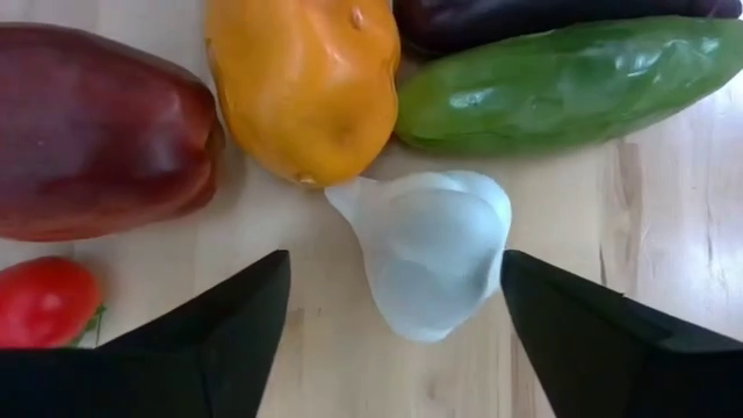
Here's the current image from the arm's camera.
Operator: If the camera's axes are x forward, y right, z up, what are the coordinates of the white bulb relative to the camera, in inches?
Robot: (4.2, 0.7, -0.5)
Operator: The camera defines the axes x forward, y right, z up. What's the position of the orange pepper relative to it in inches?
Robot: (4.1, -0.7, 1.3)
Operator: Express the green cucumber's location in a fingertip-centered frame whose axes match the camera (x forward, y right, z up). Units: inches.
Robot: (1.1, 2.3, 2.5)
